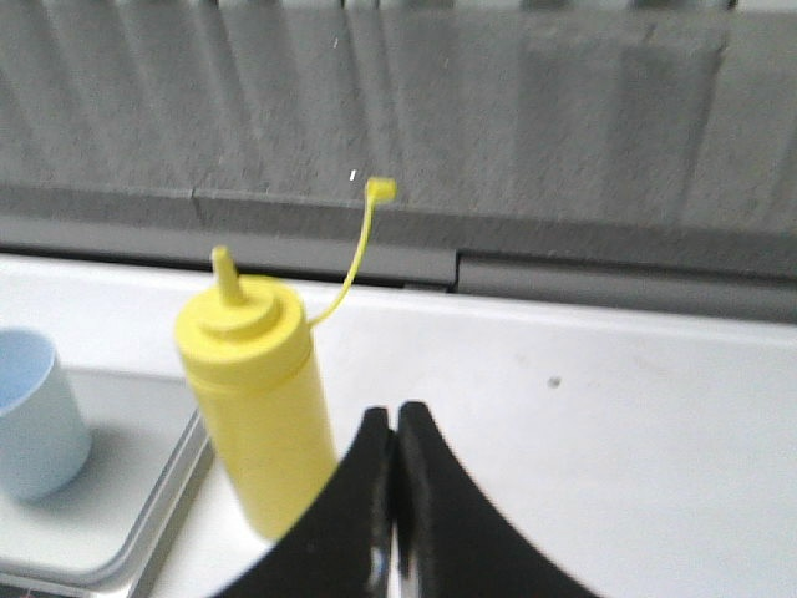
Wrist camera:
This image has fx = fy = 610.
**Going by the image alone, is the scale at column 92, row 538 on the right or the left of the bottle?**
Left

**in this photo, which way does the cup have to slide to end up at the bottle: right or left?**
Right

**Which direction in the image, down or up, should the cup be moved toward the bottle?**
Up

**On screen, relative to the scale at column 92, row 538, is the cup up or down?**
Up

